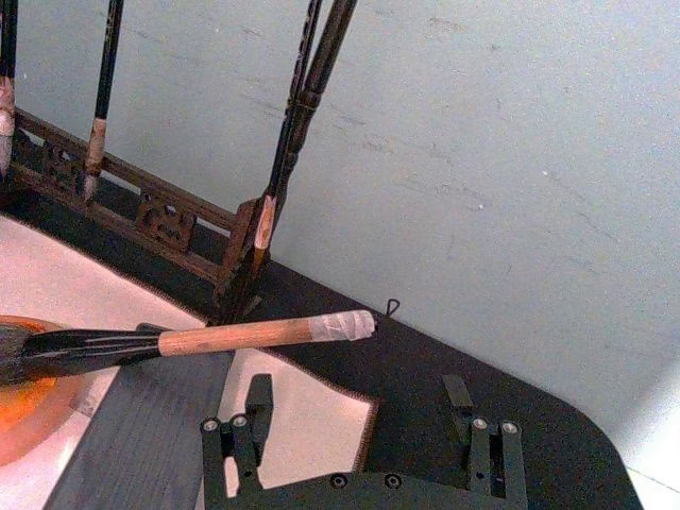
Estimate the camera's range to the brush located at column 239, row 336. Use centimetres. 22.1
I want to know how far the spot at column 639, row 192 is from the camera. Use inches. 14.7
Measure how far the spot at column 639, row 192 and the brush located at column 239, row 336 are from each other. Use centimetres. 37.0
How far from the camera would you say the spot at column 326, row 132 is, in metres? 0.429
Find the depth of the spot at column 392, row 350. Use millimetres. 419
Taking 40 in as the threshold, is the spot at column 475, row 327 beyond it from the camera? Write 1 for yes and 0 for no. 0
